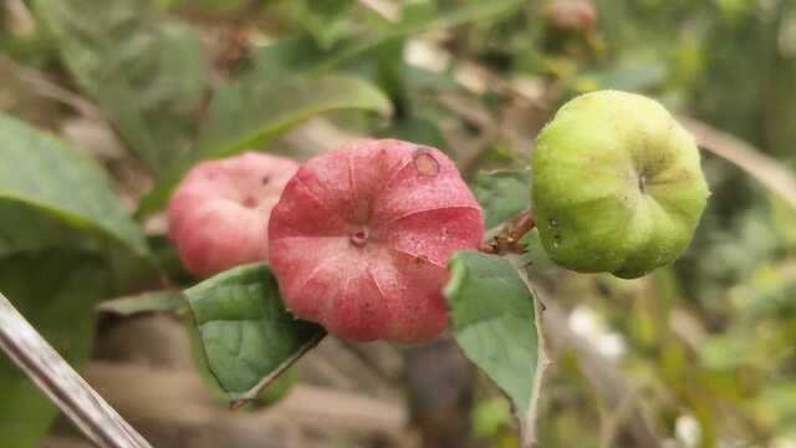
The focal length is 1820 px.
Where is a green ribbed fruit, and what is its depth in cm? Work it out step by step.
Position in the image: (616, 186)
Edges: (603, 91), (628, 278)
Size in the image = sqrt((628 - 603)**2 + (278 - 91)**2) = 189 px
True size ~ 1.0 cm
Depth = focal length * true size / size in the image = 1820 * 1.0 / 189 = 9.6 cm
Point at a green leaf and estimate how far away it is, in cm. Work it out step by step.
Position in the image: (264, 118)
Edges: (142, 203), (366, 81)
Size in the image = sqrt((366 - 142)**2 + (203 - 81)**2) = 255 px
True size ~ 2.0 cm
Depth = focal length * true size / size in the image = 1820 * 2.0 / 255 = 14.3 cm
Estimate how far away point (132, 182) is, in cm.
18.6
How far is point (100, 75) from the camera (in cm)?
16.3
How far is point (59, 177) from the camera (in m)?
0.132
